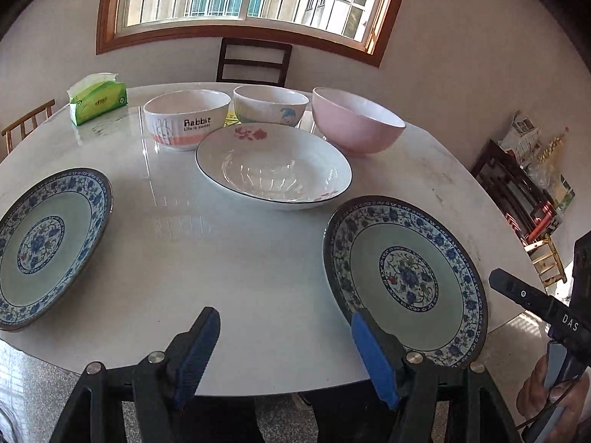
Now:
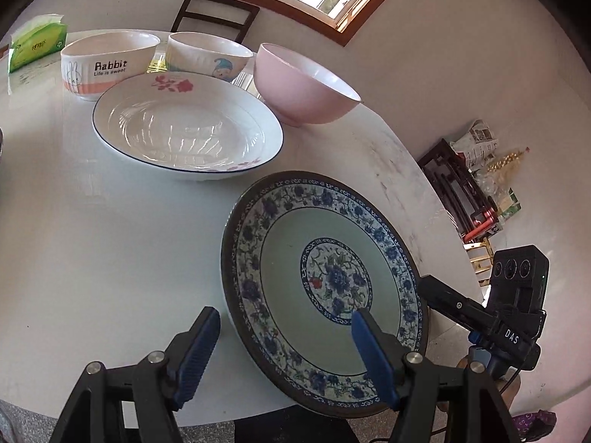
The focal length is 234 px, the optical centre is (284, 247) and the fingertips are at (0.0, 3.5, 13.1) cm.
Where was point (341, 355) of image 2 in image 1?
[416, 335]
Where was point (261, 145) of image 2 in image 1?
[335, 179]
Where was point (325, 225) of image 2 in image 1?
[394, 236]
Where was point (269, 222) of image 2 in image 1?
[353, 236]
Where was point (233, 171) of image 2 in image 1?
[319, 201]
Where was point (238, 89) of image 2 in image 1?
[305, 134]
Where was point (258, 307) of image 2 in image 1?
[352, 296]
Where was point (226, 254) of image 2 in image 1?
[327, 259]
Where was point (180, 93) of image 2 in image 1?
[257, 140]
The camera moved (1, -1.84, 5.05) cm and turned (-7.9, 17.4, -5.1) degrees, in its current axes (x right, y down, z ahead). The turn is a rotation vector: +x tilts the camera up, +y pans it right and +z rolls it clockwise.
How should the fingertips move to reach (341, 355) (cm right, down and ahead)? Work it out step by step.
Same point in image 1: (416, 335)
Lens distortion: too large to triangulate
Depth ~ 14.2 cm
Right of the camera ~ 3.8 cm
Down from the camera ~ 7.3 cm
Offset = (right, down, depth) - fingertips = (3.8, 7.3, 14.2) - (0.0, 3.5, 13.1) = (3.8, 3.8, 1.1) cm
Between the fingers? no
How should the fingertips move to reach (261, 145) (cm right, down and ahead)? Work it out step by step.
Same point in image 1: (335, 179)
Lens distortion: too large to triangulate
Depth ~ 19.7 cm
Right of the camera ~ -2.2 cm
Down from the camera ~ -9.2 cm
Offset = (right, down, depth) - fingertips = (-2.2, -9.2, 19.7) - (0.0, 3.5, 13.1) = (-2.2, -12.7, 6.6) cm
Between the fingers? no
